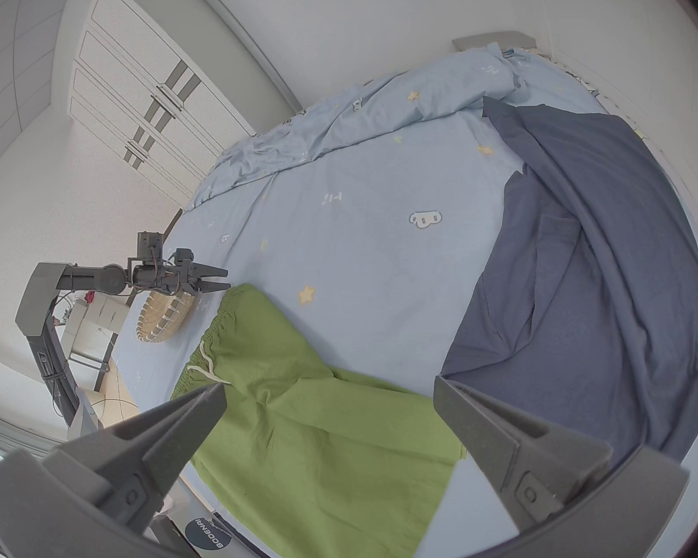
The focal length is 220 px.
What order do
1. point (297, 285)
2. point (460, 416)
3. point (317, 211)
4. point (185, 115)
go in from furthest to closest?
point (185, 115) → point (317, 211) → point (297, 285) → point (460, 416)

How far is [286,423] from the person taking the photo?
0.894 feet

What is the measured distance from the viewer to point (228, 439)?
0.275 metres

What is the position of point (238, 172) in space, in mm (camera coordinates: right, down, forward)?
(-458, -454, 824)

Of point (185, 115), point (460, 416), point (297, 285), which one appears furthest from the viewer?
point (185, 115)

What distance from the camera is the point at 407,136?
497 millimetres

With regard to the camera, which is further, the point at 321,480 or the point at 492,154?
the point at 492,154

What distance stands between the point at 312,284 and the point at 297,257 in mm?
85

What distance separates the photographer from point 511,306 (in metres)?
0.234

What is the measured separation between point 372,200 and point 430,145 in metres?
0.193

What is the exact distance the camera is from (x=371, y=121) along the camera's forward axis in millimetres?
541

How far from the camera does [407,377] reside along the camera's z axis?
255mm

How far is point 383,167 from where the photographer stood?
1.546ft

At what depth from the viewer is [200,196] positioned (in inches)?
39.97

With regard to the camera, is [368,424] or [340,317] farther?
[340,317]

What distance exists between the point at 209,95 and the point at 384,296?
4.914 feet

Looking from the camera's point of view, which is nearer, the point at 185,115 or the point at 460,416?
the point at 460,416

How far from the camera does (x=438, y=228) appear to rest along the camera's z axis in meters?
0.338

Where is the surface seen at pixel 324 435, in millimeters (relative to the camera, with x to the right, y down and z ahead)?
(-27, 199, 249)

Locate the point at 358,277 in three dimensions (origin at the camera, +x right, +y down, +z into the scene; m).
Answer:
(0.016, -0.002, 0.357)

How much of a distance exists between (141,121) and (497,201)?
2.170 meters

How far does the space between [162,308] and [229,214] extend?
1.333ft

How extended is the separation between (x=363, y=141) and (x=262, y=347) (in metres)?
0.576
